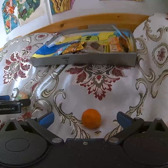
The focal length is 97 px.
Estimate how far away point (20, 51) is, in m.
0.345
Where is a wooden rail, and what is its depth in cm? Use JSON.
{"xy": [97, 21], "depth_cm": 37.1}
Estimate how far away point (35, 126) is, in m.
0.071
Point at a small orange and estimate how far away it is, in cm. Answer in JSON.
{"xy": [91, 120], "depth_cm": 16.7}
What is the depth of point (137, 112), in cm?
16.3
